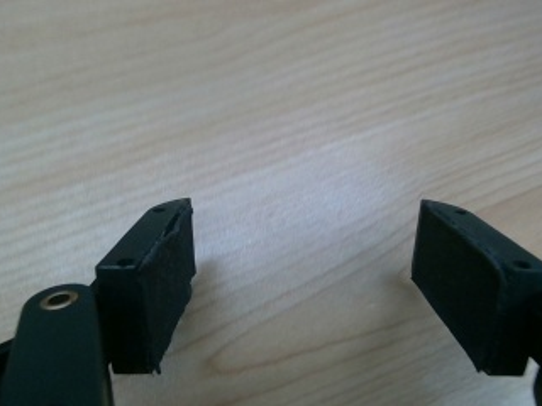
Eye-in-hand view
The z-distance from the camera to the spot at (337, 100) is 15 cm.
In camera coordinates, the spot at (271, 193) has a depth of 13 cm.
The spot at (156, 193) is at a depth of 13 cm.
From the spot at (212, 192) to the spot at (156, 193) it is 2 cm.
